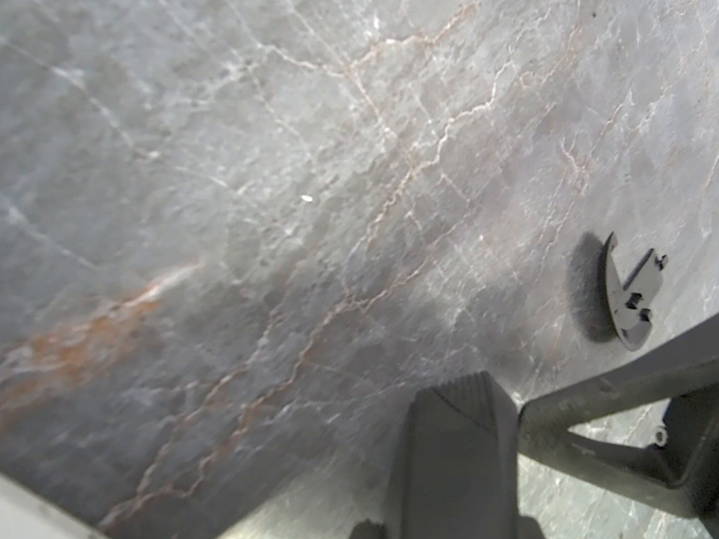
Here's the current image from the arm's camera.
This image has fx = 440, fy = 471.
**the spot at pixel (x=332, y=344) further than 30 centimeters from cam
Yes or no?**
No.

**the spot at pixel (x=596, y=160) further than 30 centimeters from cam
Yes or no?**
No.

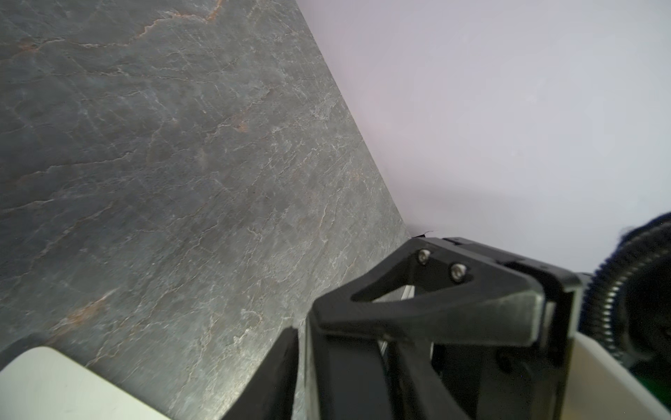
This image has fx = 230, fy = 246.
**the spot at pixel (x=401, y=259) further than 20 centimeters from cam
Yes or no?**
No.

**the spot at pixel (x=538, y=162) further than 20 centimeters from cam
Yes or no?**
Yes.

